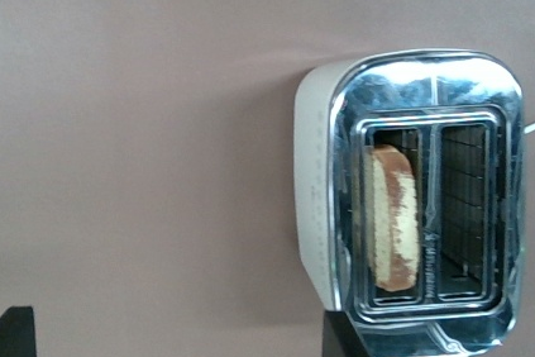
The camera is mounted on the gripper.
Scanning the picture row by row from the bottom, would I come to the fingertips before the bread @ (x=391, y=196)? yes
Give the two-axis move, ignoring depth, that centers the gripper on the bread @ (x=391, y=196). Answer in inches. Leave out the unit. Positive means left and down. [-5.4, 0.0]
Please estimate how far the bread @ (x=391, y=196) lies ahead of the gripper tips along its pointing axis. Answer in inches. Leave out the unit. 7.2
